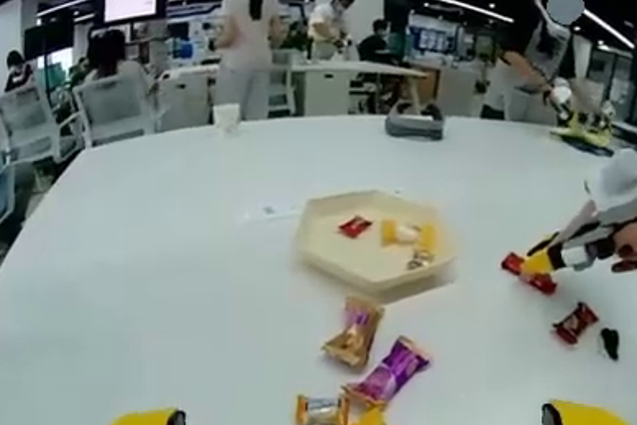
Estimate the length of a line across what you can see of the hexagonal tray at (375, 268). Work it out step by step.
Real size ≈ 21.1 cm
Edge pixels: (301, 221), (448, 263)
Apparent size = √((448 − 301)² + (263 − 221)²) = 153 px
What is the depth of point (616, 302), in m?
0.417
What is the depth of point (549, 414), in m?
0.089
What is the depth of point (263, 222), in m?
0.525
